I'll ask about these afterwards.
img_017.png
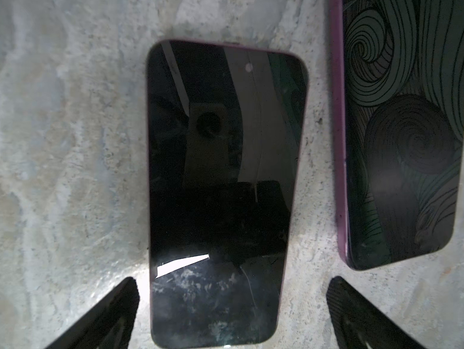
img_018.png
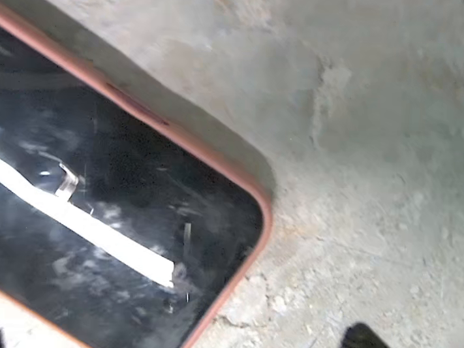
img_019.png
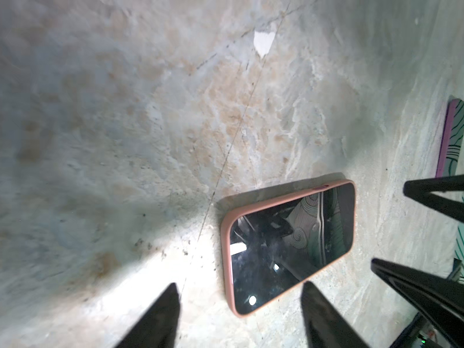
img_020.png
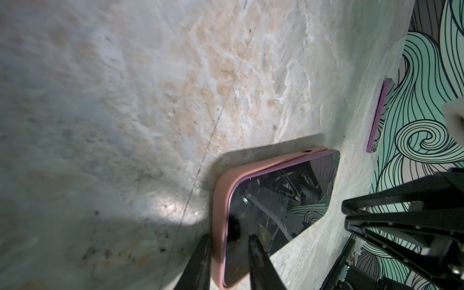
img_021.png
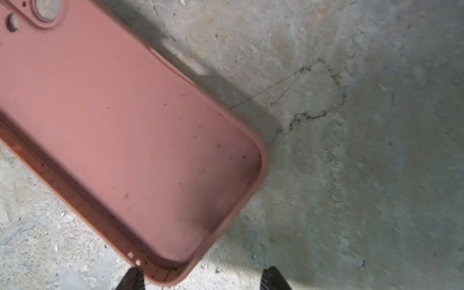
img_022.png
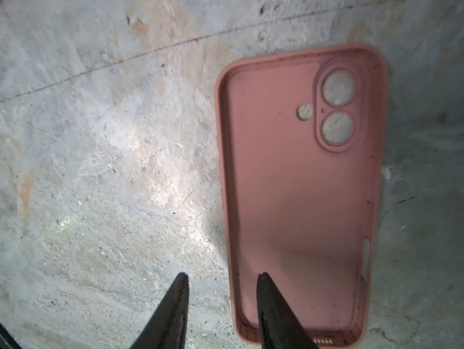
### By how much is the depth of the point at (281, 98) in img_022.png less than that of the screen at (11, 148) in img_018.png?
2.5 cm

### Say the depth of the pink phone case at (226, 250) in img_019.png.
About 12.6 cm

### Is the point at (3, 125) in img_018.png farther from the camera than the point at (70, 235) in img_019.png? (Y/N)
Y

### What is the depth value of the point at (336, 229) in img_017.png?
About 12.0 cm

